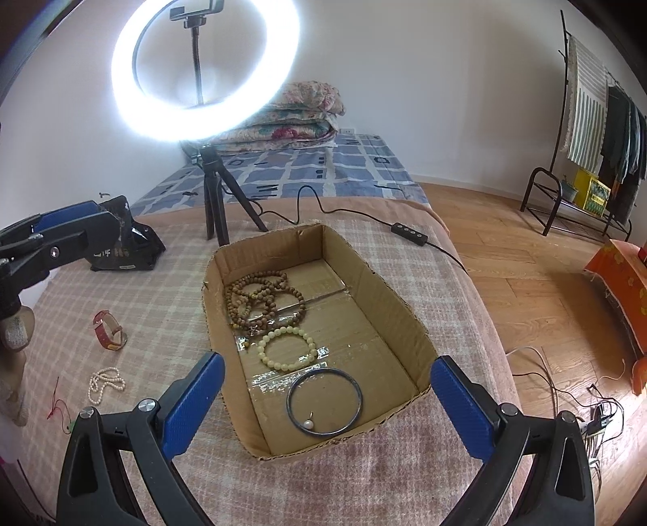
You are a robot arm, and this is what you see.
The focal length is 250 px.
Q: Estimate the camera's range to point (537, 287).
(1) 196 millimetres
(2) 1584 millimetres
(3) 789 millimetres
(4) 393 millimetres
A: (3)
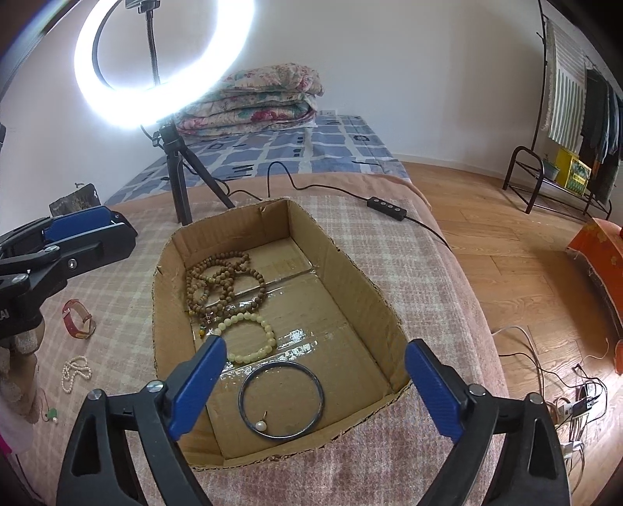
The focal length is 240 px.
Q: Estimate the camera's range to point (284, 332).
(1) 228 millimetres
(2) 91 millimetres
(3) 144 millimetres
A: (1)
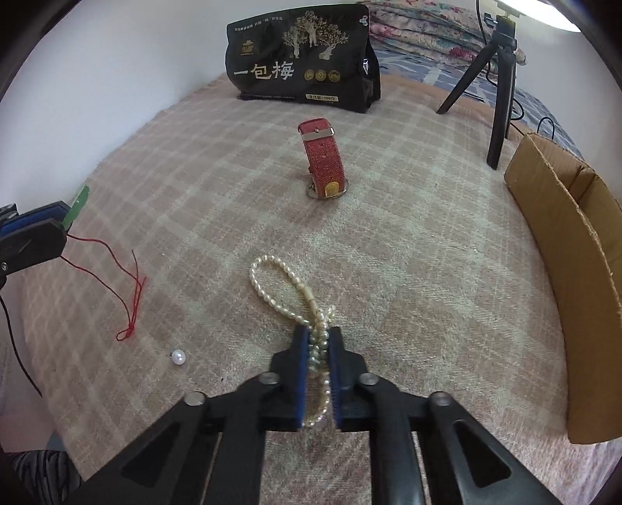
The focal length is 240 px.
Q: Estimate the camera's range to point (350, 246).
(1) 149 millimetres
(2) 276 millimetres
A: (1)
